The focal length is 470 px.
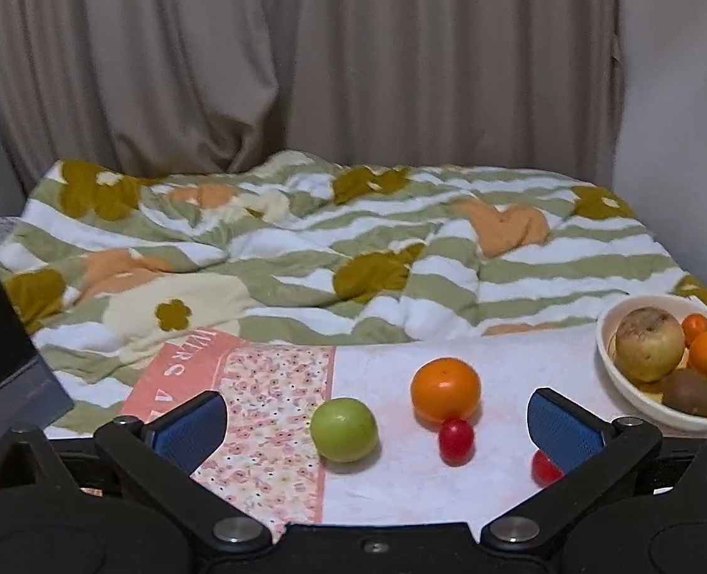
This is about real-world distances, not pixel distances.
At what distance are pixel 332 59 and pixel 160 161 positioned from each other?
627mm

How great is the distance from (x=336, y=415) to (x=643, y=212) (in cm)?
129.3

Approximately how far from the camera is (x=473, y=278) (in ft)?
2.871

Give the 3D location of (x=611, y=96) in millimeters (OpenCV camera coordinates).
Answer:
(817, -614, 1253)

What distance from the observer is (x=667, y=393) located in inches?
13.44

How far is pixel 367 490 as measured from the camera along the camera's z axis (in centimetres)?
33.4

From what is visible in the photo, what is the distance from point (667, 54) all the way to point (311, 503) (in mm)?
1350

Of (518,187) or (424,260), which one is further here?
(518,187)

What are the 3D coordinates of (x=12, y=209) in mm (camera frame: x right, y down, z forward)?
(-1202, -272, 1320)

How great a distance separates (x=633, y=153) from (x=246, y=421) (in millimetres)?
1376

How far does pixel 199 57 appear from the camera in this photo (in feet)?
3.938

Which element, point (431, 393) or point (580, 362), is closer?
point (431, 393)

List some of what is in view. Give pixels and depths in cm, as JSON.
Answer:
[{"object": "round green apple", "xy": [344, 429], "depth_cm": 33.8}, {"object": "large loose orange", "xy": [445, 392], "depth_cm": 36.5}, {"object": "green-striped flowered quilt", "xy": [314, 253], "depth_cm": 96.4}]

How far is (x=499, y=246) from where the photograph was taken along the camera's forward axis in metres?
0.974

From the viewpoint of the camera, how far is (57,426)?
0.619 meters

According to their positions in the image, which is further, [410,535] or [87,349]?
[87,349]

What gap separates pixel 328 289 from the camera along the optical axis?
0.869 meters

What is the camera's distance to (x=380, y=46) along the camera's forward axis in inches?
51.44
